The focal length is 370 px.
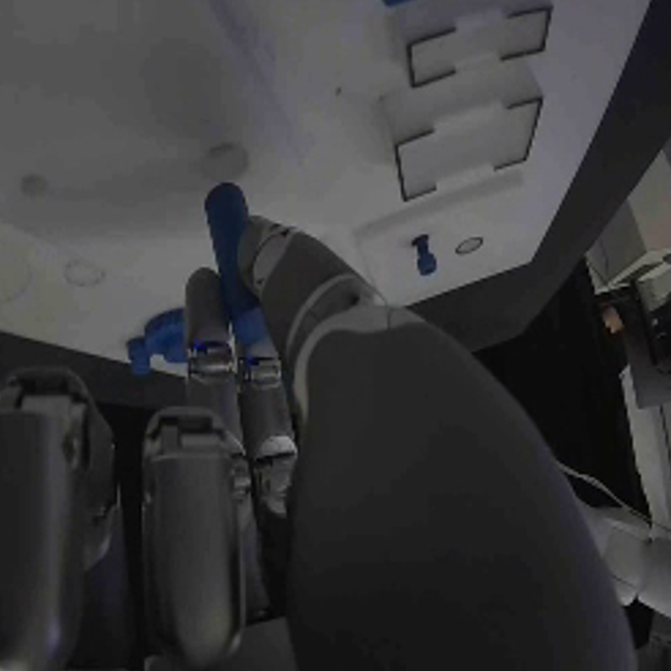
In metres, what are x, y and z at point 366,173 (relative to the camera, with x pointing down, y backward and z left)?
(-0.068, -0.185, -0.016)

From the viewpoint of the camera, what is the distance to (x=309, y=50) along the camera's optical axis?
0.118 meters

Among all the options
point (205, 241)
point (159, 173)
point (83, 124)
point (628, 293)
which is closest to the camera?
point (83, 124)

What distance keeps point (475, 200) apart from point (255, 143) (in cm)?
14.5

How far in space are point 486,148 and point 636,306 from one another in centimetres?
194.7

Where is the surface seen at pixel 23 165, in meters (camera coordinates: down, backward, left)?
(-0.050, -0.095, 0.105)

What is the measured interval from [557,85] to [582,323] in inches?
58.81

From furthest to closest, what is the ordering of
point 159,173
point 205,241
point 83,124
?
point 205,241, point 159,173, point 83,124

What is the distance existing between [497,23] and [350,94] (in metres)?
0.061

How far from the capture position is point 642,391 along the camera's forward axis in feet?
4.794

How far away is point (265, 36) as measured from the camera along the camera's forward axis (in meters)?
0.108

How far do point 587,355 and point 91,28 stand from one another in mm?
1646

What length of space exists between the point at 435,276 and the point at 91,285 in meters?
0.265

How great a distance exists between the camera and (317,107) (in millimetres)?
142

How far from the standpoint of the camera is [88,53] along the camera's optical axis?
0.260ft

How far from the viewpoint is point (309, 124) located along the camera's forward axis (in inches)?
5.80

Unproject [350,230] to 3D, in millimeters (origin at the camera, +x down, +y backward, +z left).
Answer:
(-53, -228, -9)

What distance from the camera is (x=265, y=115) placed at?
0.124 m

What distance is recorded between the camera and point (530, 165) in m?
0.207

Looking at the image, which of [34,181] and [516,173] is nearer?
[34,181]

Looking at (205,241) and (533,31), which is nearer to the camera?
(533,31)

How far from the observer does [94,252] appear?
150 millimetres

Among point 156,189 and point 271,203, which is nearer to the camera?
point 156,189
